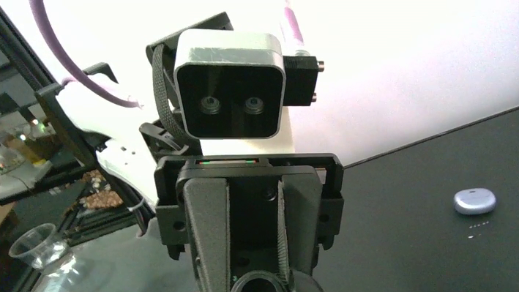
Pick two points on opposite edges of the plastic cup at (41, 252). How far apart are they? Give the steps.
Real size ≈ 8.5 cm
Edges: (27, 232), (50, 265)
Size in pixels = √((50 - 27)² + (265 - 232)²) = 40 px
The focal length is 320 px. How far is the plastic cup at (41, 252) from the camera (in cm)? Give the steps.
Distance from the camera = focal length × real size / size in pixels = 320 × 8.5 / 40 = 68.0 cm
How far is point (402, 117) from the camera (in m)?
0.738
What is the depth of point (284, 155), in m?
0.167
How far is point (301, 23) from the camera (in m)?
0.595
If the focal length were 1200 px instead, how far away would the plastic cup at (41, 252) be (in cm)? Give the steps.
Distance from the camera = focal length × real size / size in pixels = 1200 × 8.5 / 40 = 255.0 cm
